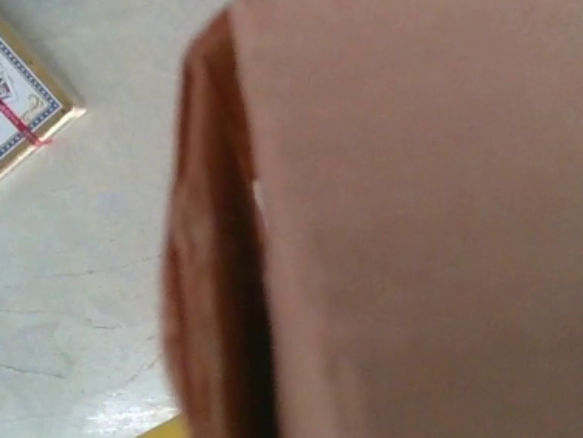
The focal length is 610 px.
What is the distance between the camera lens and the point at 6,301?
0.797 feet

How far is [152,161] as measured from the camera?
0.783 ft

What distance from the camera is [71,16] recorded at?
22.5cm

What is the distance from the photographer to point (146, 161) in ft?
0.782

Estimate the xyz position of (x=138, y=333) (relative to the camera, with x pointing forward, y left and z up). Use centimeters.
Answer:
(25.1, 6.2, -4.6)

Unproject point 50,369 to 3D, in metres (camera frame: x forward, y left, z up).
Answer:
(0.250, 0.097, -0.060)

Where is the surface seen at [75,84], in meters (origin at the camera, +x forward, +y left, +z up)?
(0.230, 0.082, 0.051)

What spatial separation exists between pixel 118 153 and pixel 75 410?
10.7 cm

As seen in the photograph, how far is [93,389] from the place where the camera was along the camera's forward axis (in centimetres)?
25.3

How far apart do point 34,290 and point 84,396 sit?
0.159 ft

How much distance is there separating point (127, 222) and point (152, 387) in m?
0.070

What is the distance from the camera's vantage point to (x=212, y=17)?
231 mm

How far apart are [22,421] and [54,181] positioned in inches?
3.90

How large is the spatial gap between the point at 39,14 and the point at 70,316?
0.117 metres

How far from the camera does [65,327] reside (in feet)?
0.812

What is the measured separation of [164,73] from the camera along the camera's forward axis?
9.16 inches

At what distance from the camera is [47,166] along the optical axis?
9.24 inches

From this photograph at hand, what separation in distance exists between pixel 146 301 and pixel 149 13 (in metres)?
0.113
